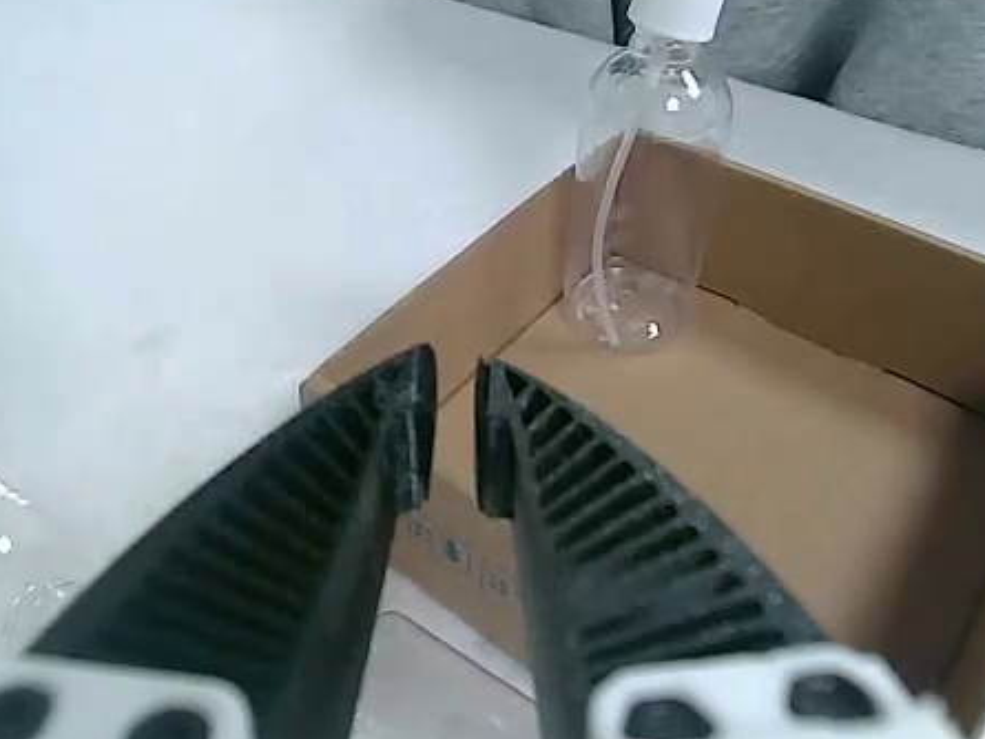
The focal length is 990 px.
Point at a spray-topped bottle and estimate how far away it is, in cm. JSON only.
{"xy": [656, 125], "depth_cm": 28.9}
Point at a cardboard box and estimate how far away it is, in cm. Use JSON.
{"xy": [877, 397], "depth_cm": 33.1}
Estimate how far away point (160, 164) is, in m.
0.418
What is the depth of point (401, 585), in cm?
26.5
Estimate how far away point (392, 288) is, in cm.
36.7
